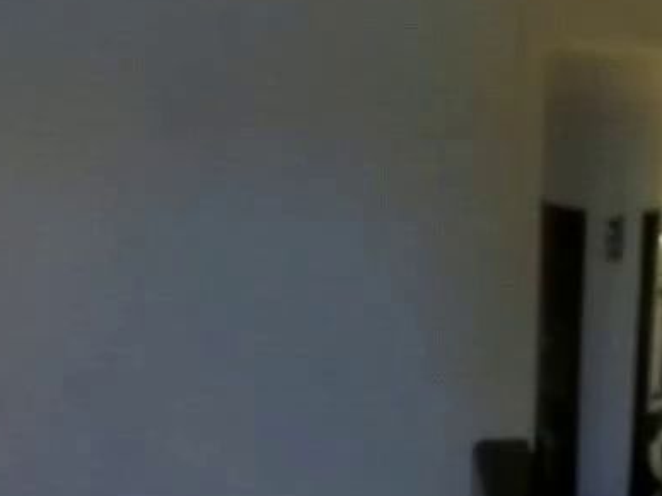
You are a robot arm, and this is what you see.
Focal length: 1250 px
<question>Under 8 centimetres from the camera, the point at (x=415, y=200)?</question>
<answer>No.</answer>
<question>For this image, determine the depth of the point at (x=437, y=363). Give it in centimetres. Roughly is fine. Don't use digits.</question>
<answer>Nineteen centimetres.</answer>
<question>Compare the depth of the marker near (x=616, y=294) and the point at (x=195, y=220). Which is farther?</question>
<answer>The point at (x=195, y=220).</answer>
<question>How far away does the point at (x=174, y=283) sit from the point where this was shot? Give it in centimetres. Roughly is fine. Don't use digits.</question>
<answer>Nineteen centimetres.</answer>
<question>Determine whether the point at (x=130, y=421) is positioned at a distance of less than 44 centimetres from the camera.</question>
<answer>Yes.</answer>
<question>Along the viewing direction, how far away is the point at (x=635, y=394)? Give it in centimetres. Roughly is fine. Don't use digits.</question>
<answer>Fifteen centimetres.</answer>
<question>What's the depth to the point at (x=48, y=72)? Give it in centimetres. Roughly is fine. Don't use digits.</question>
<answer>Nineteen centimetres.</answer>
